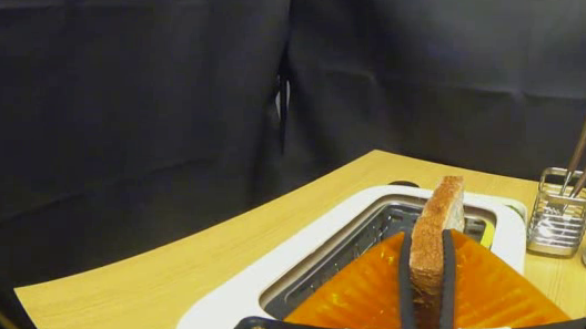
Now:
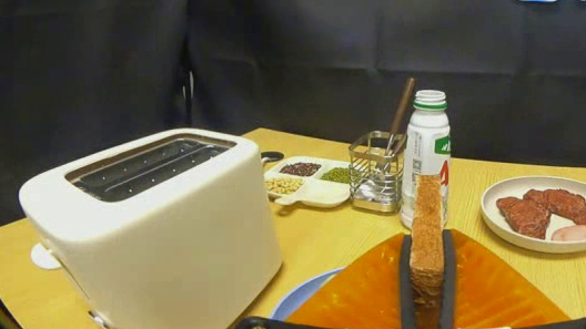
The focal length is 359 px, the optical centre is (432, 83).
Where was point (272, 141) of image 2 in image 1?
[398, 167]
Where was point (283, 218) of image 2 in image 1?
hidden
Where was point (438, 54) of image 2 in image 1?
out of view
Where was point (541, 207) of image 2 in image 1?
out of view
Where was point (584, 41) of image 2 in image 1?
out of view
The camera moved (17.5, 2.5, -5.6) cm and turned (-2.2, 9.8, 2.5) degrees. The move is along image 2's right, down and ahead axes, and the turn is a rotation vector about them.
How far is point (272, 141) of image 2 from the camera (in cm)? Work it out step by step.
In image 1: (398, 167)
Lens distortion: too large to triangulate
Estimated depth ≈ 73.3 cm
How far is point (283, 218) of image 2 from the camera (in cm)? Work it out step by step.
In image 1: hidden, so can't triangulate
Estimated depth ≈ 41.2 cm
